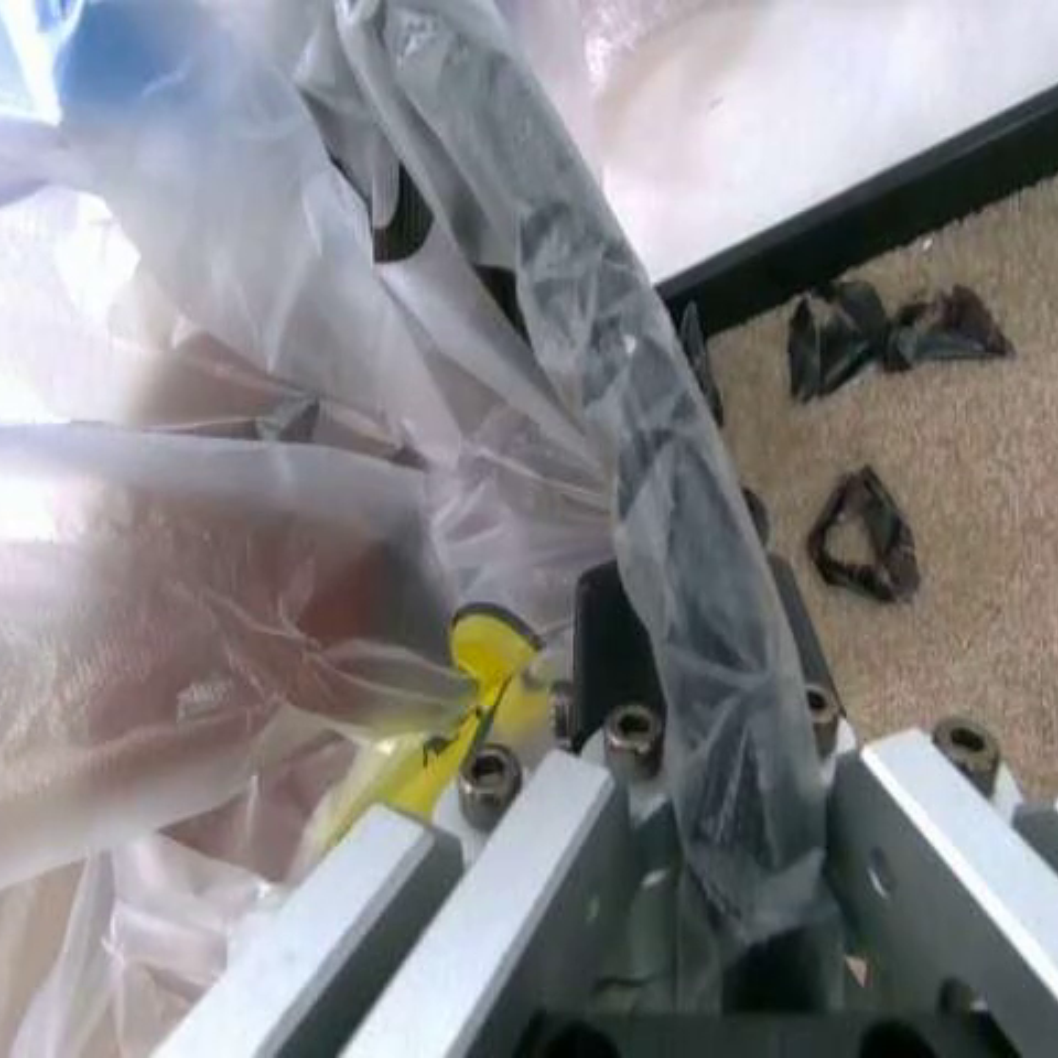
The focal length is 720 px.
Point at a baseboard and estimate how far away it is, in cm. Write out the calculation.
Position in the image: (929, 177)
Opposite edges: (973, 128), (1005, 197)
Apparent size = √((1005 − 973)² + (197 − 128)²) = 76 px
Real size ≈ 4.5 cm
Distance = focal length × real size / apparent size = 720 × 4.5 / 76 = 42.6 cm
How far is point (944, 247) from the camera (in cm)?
44.8
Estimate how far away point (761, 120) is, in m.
0.397
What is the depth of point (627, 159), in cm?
40.7
